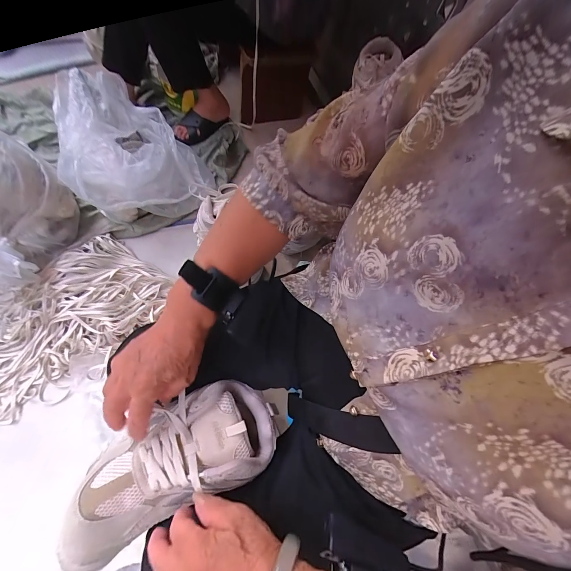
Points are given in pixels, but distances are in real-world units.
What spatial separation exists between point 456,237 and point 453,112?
0.07m

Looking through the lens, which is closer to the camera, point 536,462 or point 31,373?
point 536,462

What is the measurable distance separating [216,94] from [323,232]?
1.05m

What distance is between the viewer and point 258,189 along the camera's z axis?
0.26m

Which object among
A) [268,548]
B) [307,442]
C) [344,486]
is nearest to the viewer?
[268,548]

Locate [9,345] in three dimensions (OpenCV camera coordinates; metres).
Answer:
(-0.705, 0.154, 0.719)

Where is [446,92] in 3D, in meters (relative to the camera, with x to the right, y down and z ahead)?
(0.093, -0.111, 0.162)

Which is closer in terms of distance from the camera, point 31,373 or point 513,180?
point 513,180

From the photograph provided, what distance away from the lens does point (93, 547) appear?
0.27m

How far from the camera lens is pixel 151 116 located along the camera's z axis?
0.87m

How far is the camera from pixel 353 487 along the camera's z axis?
308 millimetres

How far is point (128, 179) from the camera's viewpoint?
763mm

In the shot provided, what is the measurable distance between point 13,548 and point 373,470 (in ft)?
2.61

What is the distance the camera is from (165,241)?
2.979 feet

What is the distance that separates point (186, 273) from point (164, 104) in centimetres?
116.0

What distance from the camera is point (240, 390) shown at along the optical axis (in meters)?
0.36

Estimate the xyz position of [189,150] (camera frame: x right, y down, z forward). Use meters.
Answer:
(-0.329, -0.463, 0.967)

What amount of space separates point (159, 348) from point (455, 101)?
0.29 meters

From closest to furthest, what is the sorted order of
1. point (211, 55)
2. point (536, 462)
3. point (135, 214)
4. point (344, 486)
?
point (536, 462), point (344, 486), point (135, 214), point (211, 55)

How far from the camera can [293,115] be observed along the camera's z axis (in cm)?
164.4

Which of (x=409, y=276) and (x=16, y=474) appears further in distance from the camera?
(x=16, y=474)

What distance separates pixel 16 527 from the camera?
1.950 feet

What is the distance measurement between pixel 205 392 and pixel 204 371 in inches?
1.38
